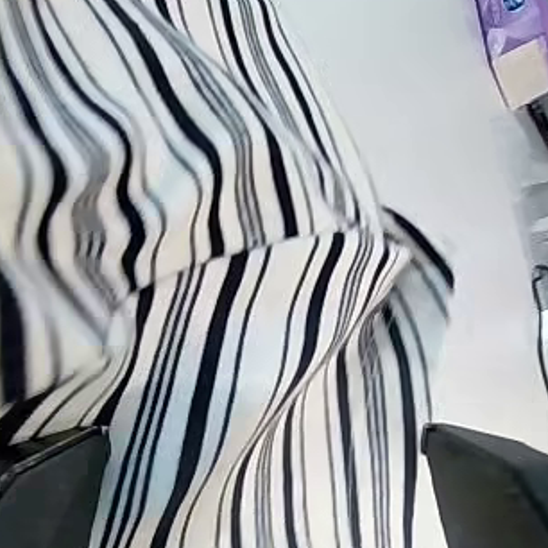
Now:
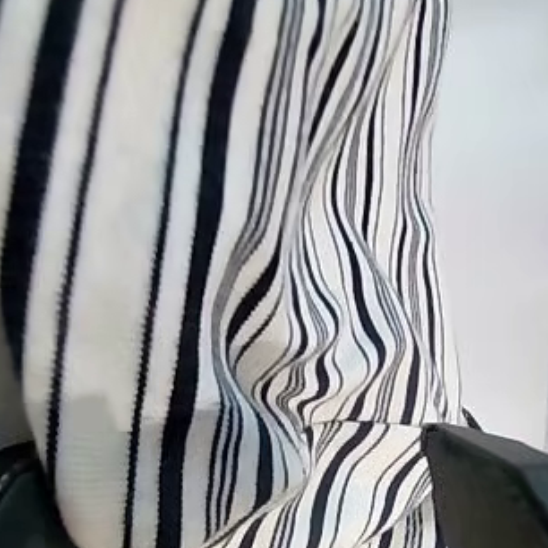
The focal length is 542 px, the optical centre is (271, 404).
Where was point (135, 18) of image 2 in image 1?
out of view
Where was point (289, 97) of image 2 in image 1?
out of view
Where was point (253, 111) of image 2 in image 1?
out of view
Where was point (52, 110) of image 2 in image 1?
out of view
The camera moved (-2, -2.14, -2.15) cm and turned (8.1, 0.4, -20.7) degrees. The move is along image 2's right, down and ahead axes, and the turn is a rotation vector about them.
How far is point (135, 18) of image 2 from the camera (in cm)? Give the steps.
Match in image 1: out of view, so can't triangulate
Estimated depth ≈ 6.5 cm
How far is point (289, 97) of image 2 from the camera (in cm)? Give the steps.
Match in image 1: out of view, so can't triangulate
Estimated depth ≈ 8.3 cm
